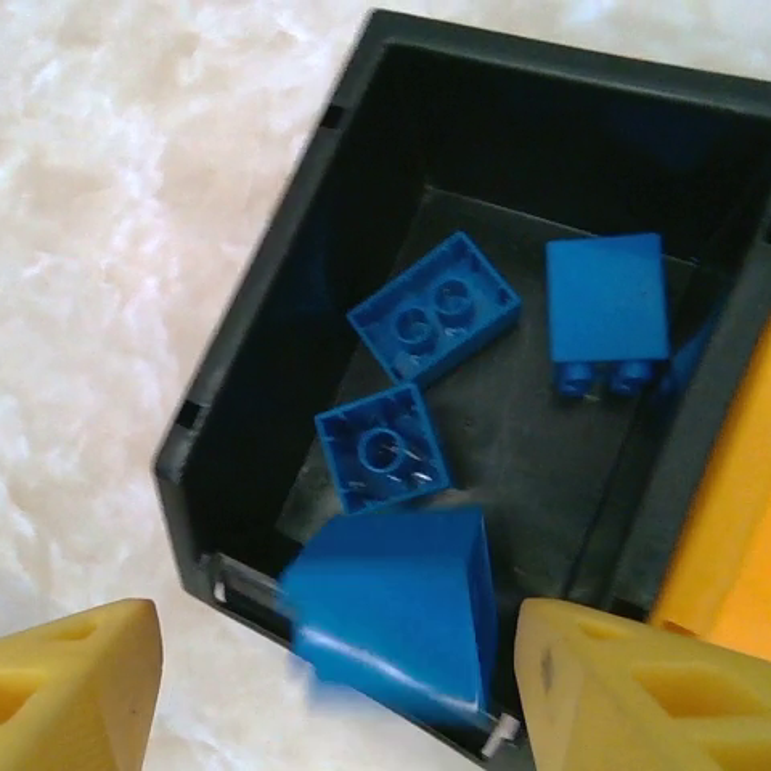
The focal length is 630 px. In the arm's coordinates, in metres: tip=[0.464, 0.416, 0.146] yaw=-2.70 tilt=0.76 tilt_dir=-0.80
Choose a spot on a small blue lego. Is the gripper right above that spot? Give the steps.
Small blue lego: at (439, 312)
Going straight down, the gripper lands at: (448, 588)
Offset right in the picture: about 0.006 m
Offset up in the picture: about 0.087 m
Picture right, in the arm's axes = (cos(yaw), sin(yaw)) = (cos(-2.70), sin(-2.70)) = (-0.904, -0.427)
Picture up, in the arm's axes = (-sin(yaw), cos(yaw)) = (0.427, -0.904)
Move = offset right * picture right + offset up * picture up = 0.006 * (-0.904, -0.427) + 0.087 * (0.427, -0.904) = (0.032, -0.081) m
New position = tip + move = (0.464, 0.416) + (0.032, -0.081) = (0.496, 0.335) m
Distance to move = sqrt(0.032^2 + (-0.081)^2) = 0.087 m
Lined up (within 0.02 m)? 0.087 >= 0.02, so no
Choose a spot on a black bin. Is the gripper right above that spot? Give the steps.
Black bin: at (518, 143)
Going straight down, the gripper lands at: (448, 588)
Offset right in the picture: about 0.034 m
Offset up in the picture: about 0.130 m
Picture right, in the arm's axes = (cos(yaw), sin(yaw)) = (cos(-2.70), sin(-2.70)) = (-0.904, -0.427)
Picture up, in the arm's axes = (-sin(yaw), cos(yaw)) = (0.427, -0.904)
Move = offset right * picture right + offset up * picture up = 0.034 * (-0.904, -0.427) + 0.130 * (0.427, -0.904) = (0.025, -0.132) m
New position = tip + move = (0.464, 0.416) + (0.025, -0.132) = (0.489, 0.284) m
Distance to move = sqrt(0.025^2 + (-0.132)^2) = 0.134 m
Lined up (within 0.02 m)? 0.134 >= 0.02, so no
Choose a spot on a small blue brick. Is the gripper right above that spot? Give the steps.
Small blue brick: at (607, 281)
Going straight down, the gripper lands at: (448, 588)
Offset right in the picture: about 0.056 m
Offset up in the picture: about 0.088 m
Picture right, in the arm's axes = (cos(yaw), sin(yaw)) = (cos(-2.70), sin(-2.70)) = (-0.904, -0.427)
Picture up, in the arm's axes = (-sin(yaw), cos(yaw)) = (0.427, -0.904)
Move = offset right * picture right + offset up * picture up = 0.056 * (-0.904, -0.427) + 0.088 * (0.427, -0.904) = (-0.013, -0.103) m
New position = tip + move = (0.464, 0.416) + (-0.013, -0.103) = (0.451, 0.313) m
Distance to move = sqrt((-0.013)^2 + (-0.103)^2) = 0.104 m
Lined up (within 0.02 m)? 0.104 >= 0.02, so no
